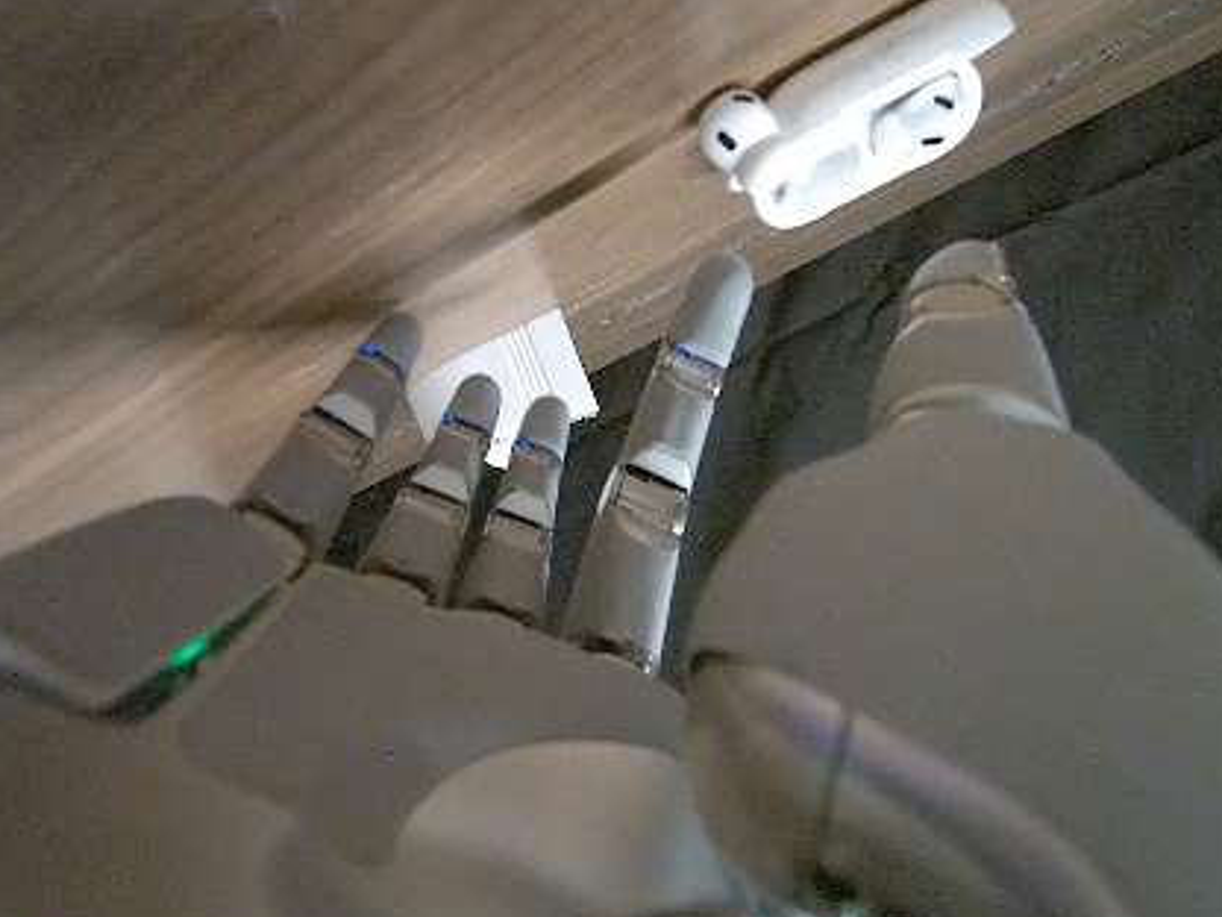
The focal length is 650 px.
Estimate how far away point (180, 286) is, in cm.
12.3
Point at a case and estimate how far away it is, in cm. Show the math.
Location: (862, 101)
Edge pixels: (726, 176), (975, 63)
Size in the image = sqrt((975 - 726)^2 + (176 - 63)^2) = 273 px
Actual size: about 6.7 cm
Depth = focal length * actual size / size in the image = 650 * 6.7 / 273 = 16.0 cm
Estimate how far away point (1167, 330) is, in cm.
55.1
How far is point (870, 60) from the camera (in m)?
0.149
